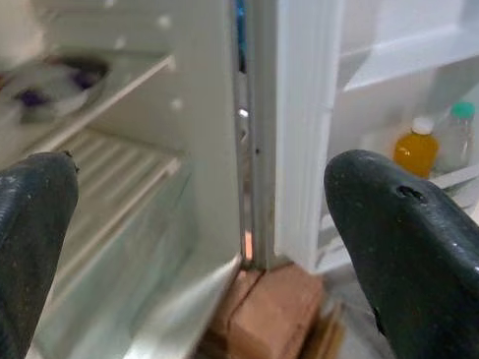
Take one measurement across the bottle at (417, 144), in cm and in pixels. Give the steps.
Real span ≈ 6.4 cm
Opposite edges: (400, 138), (437, 152)
Span in pixels = √((437 - 400)² + (152 - 138)²) = 40 px
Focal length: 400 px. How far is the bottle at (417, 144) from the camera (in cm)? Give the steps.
Distance = focal length · real span / span in pixels = 400 · 6.4 / 40 = 64.0 cm
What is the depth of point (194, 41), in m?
0.546
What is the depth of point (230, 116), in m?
0.595
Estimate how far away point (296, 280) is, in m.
0.779
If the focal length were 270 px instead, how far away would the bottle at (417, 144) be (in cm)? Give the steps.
Distance = focal length · real span / span in pixels = 270 · 6.4 / 40 = 43.2 cm
